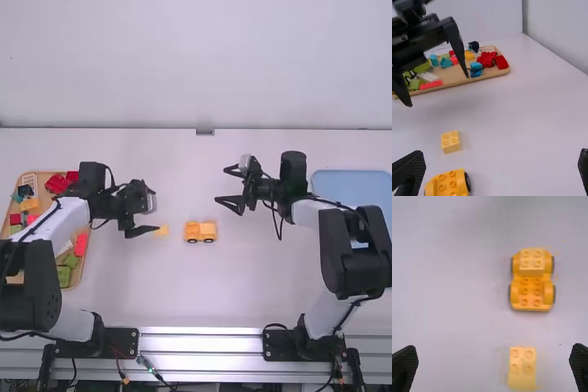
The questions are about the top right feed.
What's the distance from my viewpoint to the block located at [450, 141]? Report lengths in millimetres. Approximately 300 millimetres.
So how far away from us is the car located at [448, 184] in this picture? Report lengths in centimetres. About 23.3 centimetres.
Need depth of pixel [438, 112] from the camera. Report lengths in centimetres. Approximately 40.9 centimetres.
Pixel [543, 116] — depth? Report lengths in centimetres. That's 34.4 centimetres.
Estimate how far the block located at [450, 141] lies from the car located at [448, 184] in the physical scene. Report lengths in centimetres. Somewhere around 8.1 centimetres.
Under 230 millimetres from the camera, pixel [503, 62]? No
